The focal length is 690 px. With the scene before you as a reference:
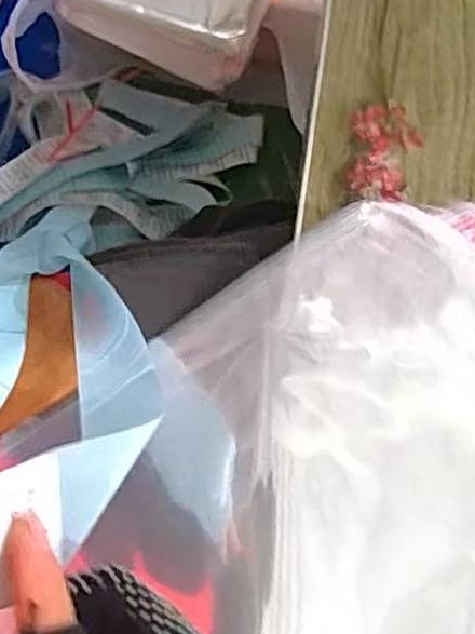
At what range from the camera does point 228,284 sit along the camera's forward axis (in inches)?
13.48

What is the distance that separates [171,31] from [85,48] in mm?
191

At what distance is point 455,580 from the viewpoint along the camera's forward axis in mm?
320

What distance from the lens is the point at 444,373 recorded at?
13.25 inches

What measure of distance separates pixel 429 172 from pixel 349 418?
13.1 centimetres

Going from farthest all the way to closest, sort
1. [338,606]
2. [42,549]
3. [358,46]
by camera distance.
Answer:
[358,46] > [338,606] > [42,549]

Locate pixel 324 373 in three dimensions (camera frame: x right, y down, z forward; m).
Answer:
(0.038, 0.023, 0.332)

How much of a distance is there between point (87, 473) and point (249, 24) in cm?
59.7

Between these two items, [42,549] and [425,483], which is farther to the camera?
[425,483]

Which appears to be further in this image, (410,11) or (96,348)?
(410,11)

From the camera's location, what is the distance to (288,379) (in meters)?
0.33

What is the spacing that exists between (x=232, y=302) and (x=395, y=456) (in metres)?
0.10

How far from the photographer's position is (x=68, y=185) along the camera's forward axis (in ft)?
2.54

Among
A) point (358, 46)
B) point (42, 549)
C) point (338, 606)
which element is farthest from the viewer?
point (358, 46)

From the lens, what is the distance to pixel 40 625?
200mm

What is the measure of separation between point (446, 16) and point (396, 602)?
0.29 meters

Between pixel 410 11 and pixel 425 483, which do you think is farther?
pixel 410 11

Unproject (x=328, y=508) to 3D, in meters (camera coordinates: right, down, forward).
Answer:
(0.037, 0.080, 0.327)

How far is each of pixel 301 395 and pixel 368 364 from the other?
0.03 metres

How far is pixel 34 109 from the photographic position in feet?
2.71

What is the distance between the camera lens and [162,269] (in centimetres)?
36.6

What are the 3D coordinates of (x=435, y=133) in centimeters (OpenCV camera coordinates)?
(10.1, -9.7, 36.4)

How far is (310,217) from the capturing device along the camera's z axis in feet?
1.15
